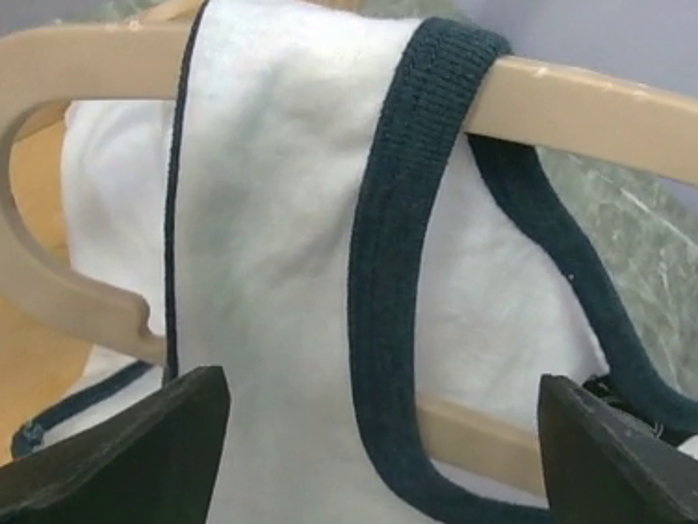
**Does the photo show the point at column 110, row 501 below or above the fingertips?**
below

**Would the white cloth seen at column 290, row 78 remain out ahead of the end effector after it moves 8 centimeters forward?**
no

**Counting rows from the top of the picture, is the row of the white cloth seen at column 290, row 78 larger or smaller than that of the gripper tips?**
smaller

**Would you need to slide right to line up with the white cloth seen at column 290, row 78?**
no

